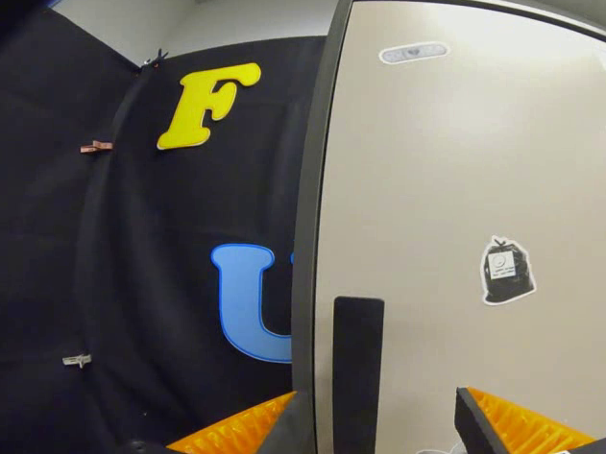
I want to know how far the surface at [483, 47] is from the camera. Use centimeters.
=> About 20.4 cm
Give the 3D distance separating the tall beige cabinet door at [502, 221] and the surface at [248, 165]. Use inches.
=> About 25.8 in
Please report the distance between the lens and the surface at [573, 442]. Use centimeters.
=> About 4.8 cm
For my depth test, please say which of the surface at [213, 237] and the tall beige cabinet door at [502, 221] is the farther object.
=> The surface at [213, 237]
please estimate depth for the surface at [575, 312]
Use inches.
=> About 6.0 in
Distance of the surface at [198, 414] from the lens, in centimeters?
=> About 69.4 cm
